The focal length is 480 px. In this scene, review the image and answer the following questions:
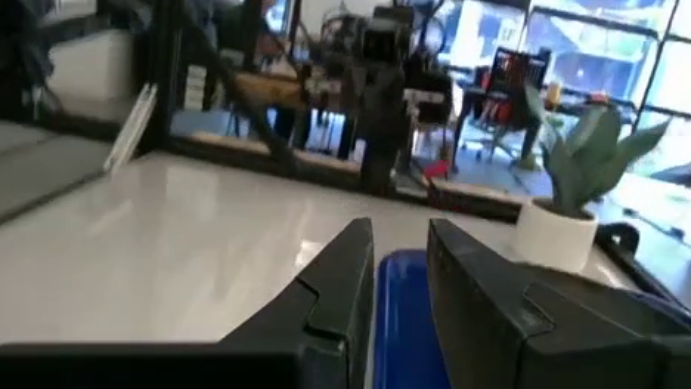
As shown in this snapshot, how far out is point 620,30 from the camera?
3.956 m

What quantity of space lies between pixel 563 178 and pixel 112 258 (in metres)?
0.534

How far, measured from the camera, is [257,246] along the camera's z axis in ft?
1.848

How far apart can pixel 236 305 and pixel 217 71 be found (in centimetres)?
52.5

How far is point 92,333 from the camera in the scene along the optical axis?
376 millimetres

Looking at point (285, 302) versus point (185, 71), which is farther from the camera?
point (185, 71)

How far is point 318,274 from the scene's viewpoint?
77 mm

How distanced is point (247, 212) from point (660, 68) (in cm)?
451.3

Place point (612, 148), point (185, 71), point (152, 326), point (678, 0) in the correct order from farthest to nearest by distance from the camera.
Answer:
point (678, 0) > point (185, 71) > point (612, 148) > point (152, 326)

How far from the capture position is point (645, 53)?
3.967 metres

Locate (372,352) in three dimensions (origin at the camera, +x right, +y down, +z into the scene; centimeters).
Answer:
(2.3, 12.8, 39.6)

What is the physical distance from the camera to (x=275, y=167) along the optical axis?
33.03 inches

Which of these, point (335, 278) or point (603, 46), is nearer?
point (335, 278)

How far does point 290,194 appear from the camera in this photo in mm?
747

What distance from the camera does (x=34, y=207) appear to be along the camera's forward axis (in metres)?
0.564

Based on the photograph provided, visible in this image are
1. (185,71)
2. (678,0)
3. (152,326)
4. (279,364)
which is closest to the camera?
(279,364)

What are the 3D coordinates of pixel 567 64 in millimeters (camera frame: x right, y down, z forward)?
(1986, -1158, 4108)

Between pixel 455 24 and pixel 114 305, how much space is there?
4.216 metres

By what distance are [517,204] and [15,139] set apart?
850 mm

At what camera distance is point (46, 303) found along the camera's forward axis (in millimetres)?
400

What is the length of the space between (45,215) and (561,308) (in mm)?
609

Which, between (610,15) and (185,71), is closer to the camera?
(185,71)

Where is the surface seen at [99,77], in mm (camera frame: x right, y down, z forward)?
(-1848, -881, 3615)
